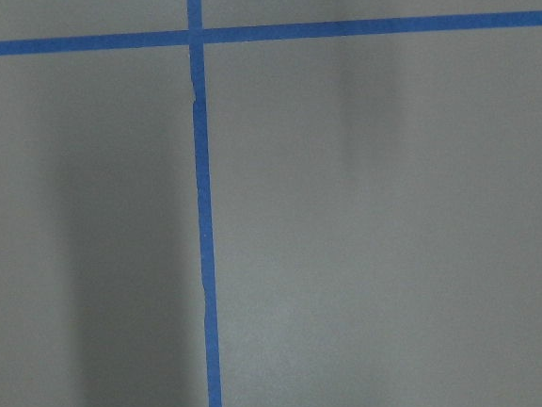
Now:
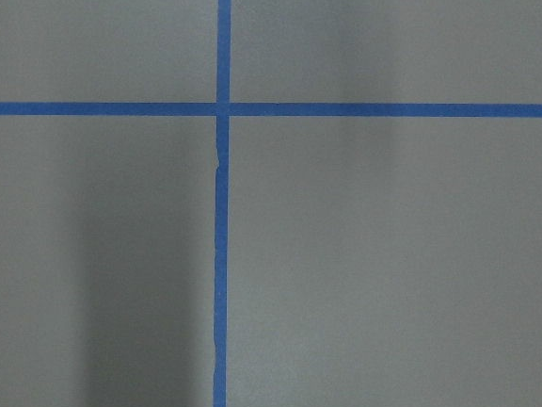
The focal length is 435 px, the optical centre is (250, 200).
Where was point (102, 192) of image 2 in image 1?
[73, 135]
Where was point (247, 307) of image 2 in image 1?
[235, 248]
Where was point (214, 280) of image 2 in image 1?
[198, 222]
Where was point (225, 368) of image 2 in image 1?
[216, 311]
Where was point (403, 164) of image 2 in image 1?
[394, 86]
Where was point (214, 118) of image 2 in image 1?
[186, 47]
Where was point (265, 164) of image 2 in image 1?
[245, 95]
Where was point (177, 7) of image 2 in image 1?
out of view
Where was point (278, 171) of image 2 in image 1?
[259, 102]
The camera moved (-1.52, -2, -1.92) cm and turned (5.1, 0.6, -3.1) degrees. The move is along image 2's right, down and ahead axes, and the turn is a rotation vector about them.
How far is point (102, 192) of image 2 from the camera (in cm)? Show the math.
Same point in image 1: (73, 135)
Lens distortion: small
Without the rotation = (73, 135) rotated by (-5.1, -0.6, 3.1) degrees = (72, 164)
Parallax in x = 72 - 102 = -30 px
Pixels from centre = 72 - 250 = -178 px
Depth = (focal length * move right - pixels from centre * move ahead) / parallax = (435 * (-1.52) - (-178) * (-1.92)) / (-30) = (-661.2 - 341.76) / (-30) = -1002.96 / (-30) = 33.4 cm
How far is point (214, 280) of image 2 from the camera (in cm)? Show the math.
Same point in image 1: (198, 222)
Lens distortion: small
Without the rotation = (198, 222) rotated by (-5.1, -0.6, 3.1) degrees = (191, 258)
Parallax in x = 191 - 214 = -23 px
Pixels from centre = 191 - 250 = -59 px
Depth = (focal length * move right - pixels from centre * move ahead) / parallax = (435 * (-1.52) - (-59) * (-1.92)) / (-23) = (-661.2 - 113.28) / (-23) = -774.48 / (-23) = 33.7 cm
